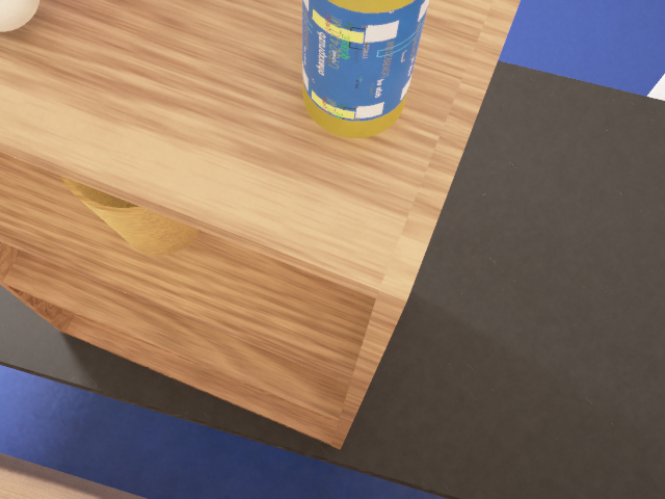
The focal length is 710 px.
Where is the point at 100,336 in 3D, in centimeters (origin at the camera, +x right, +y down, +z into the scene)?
(-29.8, 11.1, 90.7)

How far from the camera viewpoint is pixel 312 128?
328 mm

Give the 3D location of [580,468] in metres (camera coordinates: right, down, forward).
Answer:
(0.303, 0.268, 0.882)

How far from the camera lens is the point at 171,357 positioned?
901 millimetres

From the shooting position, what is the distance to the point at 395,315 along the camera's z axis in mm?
321

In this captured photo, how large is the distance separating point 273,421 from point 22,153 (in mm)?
628

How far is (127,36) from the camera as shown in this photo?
13.49 inches

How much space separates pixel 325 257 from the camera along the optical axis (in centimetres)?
30.5

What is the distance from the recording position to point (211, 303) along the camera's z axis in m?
0.507

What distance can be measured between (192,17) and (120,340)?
2.091ft

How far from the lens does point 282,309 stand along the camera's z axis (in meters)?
0.507

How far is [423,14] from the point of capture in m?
0.266

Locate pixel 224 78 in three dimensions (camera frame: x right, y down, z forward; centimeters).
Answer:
(-5.1, -8.1, 33.6)

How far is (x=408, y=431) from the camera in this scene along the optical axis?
89.1cm

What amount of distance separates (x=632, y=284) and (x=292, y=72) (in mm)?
773

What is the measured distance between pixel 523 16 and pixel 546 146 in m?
1.268
